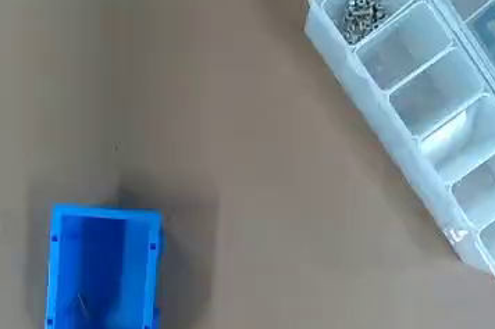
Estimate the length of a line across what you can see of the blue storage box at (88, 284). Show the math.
Actual span ≈ 11.3 cm
Edges: (47, 282), (155, 288)
Span in pixels = √((155 - 47)² + (288 - 282)²) = 108 px
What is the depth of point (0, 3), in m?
0.62
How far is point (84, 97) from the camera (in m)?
0.62
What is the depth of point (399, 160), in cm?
61.1
